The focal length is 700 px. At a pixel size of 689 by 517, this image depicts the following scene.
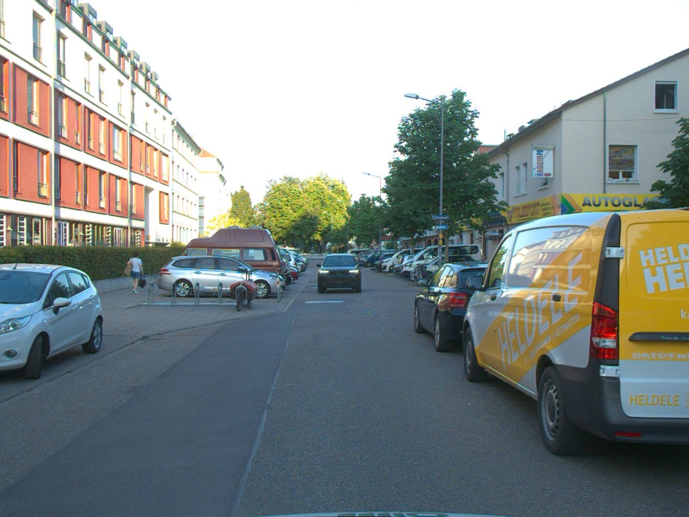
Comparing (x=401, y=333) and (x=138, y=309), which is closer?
(x=401, y=333)

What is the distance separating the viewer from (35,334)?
939 cm

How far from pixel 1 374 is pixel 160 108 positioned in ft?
188

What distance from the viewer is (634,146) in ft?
108

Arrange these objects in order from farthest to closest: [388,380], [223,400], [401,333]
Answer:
[401,333] → [388,380] → [223,400]

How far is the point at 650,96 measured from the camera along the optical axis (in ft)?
107

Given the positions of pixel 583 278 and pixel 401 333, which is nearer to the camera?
pixel 583 278

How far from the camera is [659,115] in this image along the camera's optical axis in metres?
32.7

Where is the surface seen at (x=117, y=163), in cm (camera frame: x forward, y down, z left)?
(5085, -663, 1648)

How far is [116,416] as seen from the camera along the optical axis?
281 inches

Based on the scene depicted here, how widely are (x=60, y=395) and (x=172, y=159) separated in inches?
2464

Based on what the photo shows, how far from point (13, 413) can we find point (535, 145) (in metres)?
33.2

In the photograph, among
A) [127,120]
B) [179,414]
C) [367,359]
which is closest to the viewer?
[179,414]

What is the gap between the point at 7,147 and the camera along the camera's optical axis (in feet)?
110

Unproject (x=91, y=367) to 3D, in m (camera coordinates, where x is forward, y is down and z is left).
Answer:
(10.79, 1.60, 3.90)

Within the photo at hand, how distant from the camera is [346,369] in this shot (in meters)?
9.59

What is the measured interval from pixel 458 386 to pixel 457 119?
29.0 meters

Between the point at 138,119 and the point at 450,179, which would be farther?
the point at 138,119

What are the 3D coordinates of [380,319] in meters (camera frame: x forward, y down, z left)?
(16.66, 1.40, -0.86)

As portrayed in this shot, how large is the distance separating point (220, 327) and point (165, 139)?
5337cm

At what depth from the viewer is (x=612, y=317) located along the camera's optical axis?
4.69 m

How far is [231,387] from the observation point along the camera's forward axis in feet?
27.5

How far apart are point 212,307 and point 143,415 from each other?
46.1 feet
